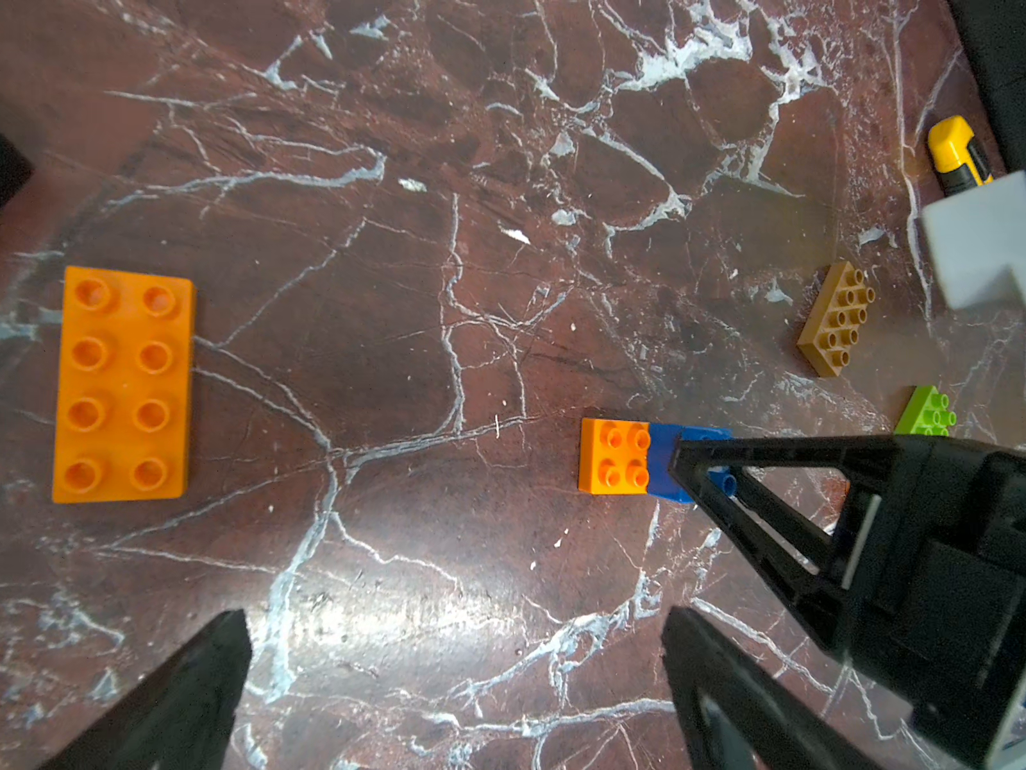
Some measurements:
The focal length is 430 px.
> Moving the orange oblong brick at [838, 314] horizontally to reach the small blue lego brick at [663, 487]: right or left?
left
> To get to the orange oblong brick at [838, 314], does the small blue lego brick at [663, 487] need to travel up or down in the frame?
up
